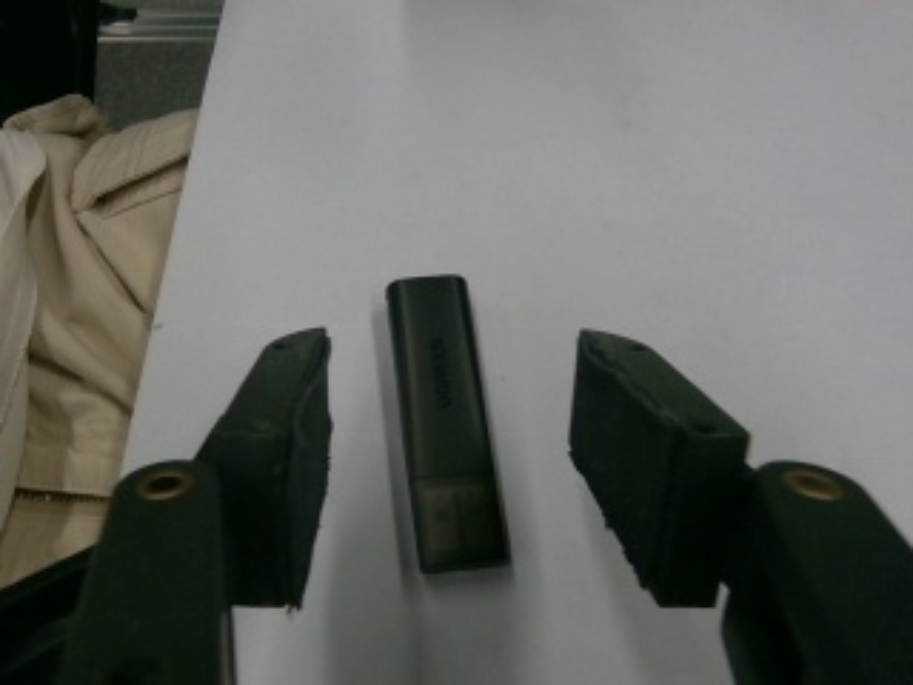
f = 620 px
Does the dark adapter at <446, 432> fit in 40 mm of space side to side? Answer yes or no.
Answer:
yes
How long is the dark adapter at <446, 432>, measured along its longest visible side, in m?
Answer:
0.062 m
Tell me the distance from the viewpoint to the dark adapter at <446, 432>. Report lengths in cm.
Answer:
12.3 cm
